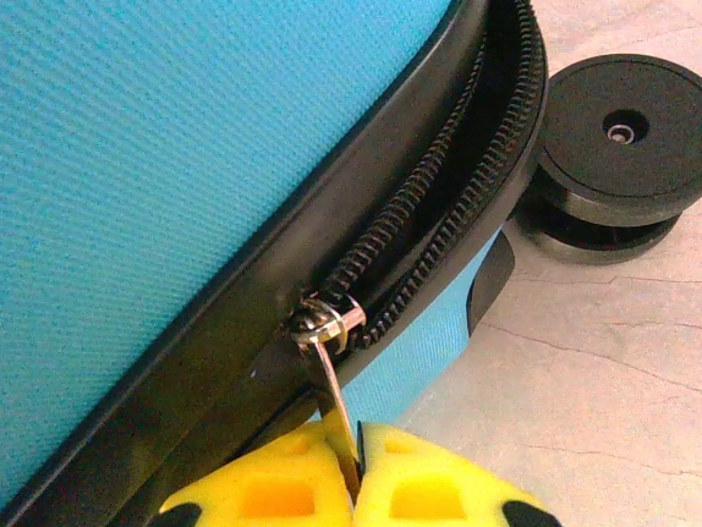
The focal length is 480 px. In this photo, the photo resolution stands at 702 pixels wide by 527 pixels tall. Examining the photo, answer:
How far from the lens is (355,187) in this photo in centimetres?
7.5

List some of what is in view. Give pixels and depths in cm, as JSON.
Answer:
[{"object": "slider", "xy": [322, 322], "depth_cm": 7.5}, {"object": "black disc wheel", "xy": [631, 127], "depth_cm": 14.8}]

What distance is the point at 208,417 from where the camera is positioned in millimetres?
76

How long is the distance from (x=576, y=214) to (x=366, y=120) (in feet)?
0.327

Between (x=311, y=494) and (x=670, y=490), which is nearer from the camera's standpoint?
(x=311, y=494)

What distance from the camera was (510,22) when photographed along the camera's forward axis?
8.9 centimetres

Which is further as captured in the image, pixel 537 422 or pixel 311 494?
pixel 537 422

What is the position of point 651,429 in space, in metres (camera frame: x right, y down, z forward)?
(0.092, 0.051, 0.146)

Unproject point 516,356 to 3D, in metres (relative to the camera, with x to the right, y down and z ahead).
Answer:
(0.058, 0.032, 0.167)

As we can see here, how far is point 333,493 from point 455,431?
107mm

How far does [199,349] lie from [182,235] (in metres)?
0.017

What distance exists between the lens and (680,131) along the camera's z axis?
13.8 cm

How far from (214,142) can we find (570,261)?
0.152m

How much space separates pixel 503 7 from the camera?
0.297 feet

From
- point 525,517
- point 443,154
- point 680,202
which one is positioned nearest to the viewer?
point 525,517

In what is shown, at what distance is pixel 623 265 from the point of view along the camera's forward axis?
0.170 m

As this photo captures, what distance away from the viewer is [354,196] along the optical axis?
0.247 ft

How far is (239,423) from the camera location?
0.267 ft
